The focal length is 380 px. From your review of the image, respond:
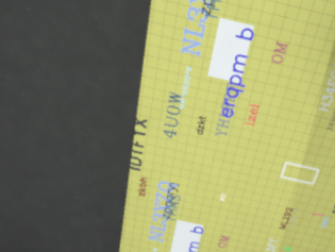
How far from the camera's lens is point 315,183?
356 mm

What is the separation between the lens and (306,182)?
358 millimetres

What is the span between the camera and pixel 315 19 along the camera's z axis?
0.29 meters

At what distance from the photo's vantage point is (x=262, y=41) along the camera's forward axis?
1.018 feet

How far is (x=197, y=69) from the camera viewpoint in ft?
1.09

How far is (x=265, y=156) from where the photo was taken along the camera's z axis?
35.4 centimetres

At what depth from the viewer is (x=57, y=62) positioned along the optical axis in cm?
135.7

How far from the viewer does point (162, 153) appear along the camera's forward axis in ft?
1.23

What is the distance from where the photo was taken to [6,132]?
1.52 meters
